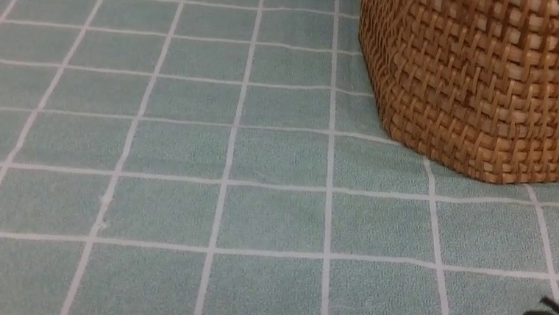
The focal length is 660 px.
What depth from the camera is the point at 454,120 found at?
0.303 meters

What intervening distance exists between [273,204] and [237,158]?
0.034 m

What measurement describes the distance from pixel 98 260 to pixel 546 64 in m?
0.199

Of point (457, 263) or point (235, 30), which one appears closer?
point (457, 263)

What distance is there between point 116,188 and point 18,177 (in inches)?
1.71

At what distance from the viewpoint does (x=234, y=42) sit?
386mm

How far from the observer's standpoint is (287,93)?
0.355m

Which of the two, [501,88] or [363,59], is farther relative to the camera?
[363,59]

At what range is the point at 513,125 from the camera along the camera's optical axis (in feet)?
0.946

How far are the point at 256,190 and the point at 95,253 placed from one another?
0.074 m

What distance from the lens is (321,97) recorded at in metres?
0.354

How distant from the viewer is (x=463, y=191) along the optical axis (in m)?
0.307

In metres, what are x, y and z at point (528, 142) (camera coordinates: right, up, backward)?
(0.113, 0.007, -0.296)

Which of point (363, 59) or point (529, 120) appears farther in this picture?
point (363, 59)

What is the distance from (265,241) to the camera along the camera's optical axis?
0.925ft

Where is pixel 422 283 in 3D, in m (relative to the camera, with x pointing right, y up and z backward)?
(0.059, -0.052, -0.267)

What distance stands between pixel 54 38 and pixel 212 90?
96mm

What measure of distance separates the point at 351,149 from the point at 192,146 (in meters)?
0.077

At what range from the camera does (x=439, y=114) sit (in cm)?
30.8

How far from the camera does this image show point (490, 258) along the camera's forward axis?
0.912ft

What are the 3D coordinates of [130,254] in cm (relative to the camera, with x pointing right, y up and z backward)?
(-6.1, -4.0, -27.4)
